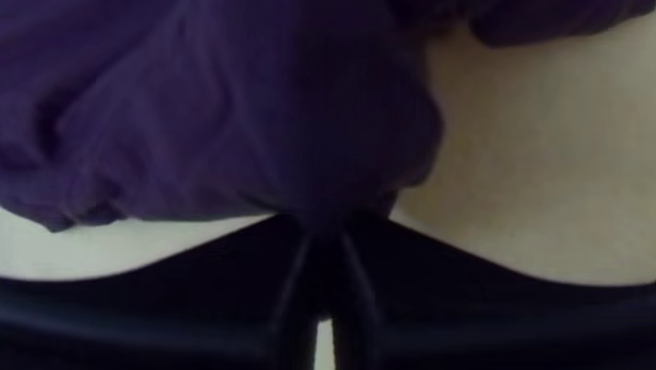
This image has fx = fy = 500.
How far would I have to move to get from the surface at <533, 18> to the surface at <626, 217> in a straight line in metres? No need to be exact. Leave out the unit. 0.06
Does the surface at <626, 217> sit beyond the 0.05 m mark from the camera? Yes.
What's the depth to the surface at <540, 243> in metres? No need to be exact. Leave out the unit. 0.14
Which is further into the scene, the surface at <533, 18> or the surface at <74, 264>? surface at <74, 264>
I'd like to know the distance between the surface at <74, 264> and the surface at <646, 179>. I need it in metres. No need to be exact. Leave out the unit. 0.23
How far is the surface at <92, 76> from where the picture was taken in metres? No need to be exact. Leave out the unit. 0.17
the depth at the surface at <210, 329> in metres? No need to be exact. Leave out the unit. 0.04
In this picture, how far from the camera is the surface at <646, 179> in metres? No need to be exact. Leave out the unit. 0.12
